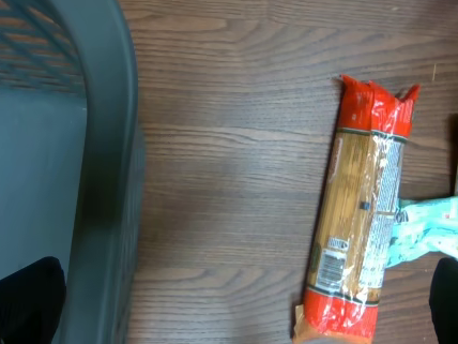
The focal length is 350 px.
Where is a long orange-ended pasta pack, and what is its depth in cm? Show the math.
Pixel: (337, 313)
Endpoints: (321, 208), (393, 221)
Apparent span = sqrt((393 - 321)^2 + (221 - 208)^2) = 73 px
Physical span: about 7.8 cm
Depth = focal length * physical span / apparent span = 350 * 7.8 / 73 = 37.4 cm
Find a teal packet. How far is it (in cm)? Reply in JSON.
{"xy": [441, 224], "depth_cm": 38.8}
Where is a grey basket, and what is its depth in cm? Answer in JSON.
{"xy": [23, 158], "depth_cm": 36.2}
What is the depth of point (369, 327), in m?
0.38
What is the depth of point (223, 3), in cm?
39.4
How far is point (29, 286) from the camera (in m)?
0.08
